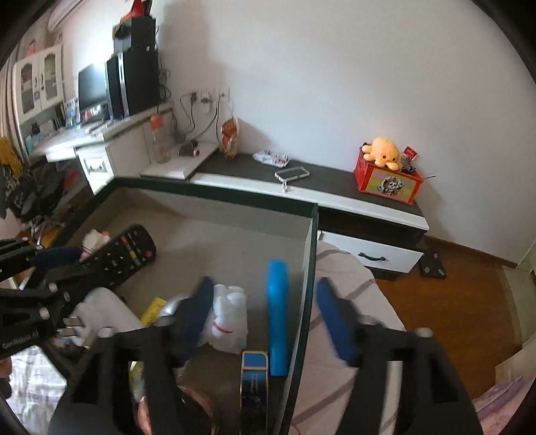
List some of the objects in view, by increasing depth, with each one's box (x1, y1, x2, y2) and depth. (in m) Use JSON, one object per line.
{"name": "blue plastic stick", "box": [266, 260, 289, 376], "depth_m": 0.165}
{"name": "large open box", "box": [57, 178, 317, 435], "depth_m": 0.234}
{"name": "orange octopus plush toy", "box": [361, 138, 402, 171], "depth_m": 0.767}
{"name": "clear plastic bottle", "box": [150, 113, 171, 163], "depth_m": 0.875}

